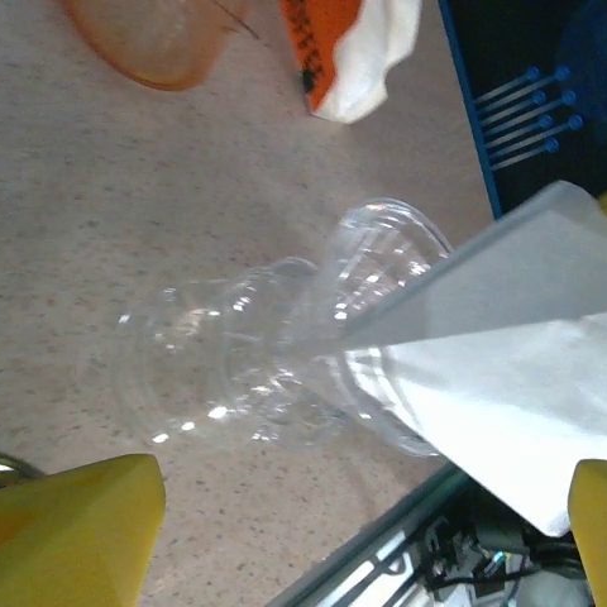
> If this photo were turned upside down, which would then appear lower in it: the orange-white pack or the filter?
the orange-white pack
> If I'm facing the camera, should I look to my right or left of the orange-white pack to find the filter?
left
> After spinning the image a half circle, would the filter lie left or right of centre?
left
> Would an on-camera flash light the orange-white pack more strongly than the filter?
no
